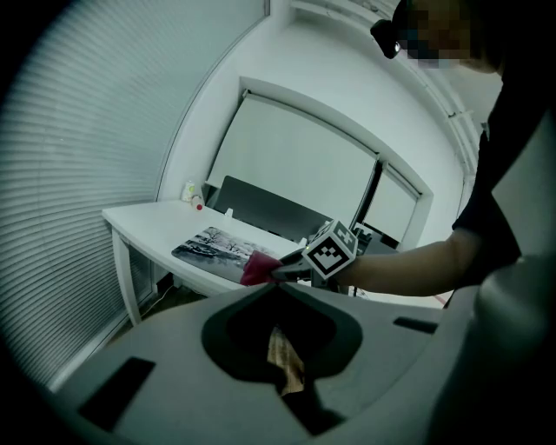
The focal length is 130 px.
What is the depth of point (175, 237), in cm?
38.4
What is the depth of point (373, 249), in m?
0.92
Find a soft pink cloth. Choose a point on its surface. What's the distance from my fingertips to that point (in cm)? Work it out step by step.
Where the fingertips would meet: pixel (286, 280), depth: about 11.0 cm
Soft pink cloth: pixel (259, 266), depth: about 29.5 cm
Forward = object depth - fingertip depth = 29.5 - 11.0 = 18.5 cm
Right of the fingertips: about -4.9 cm
Down from the fingertips: about 5.4 cm
Total distance = sqrt(forward^2 + right^2 + down^2) = sqrt(18.5^2 + (-4.9)^2 + 5.4^2) = 19.9 cm
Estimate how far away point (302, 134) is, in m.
0.93
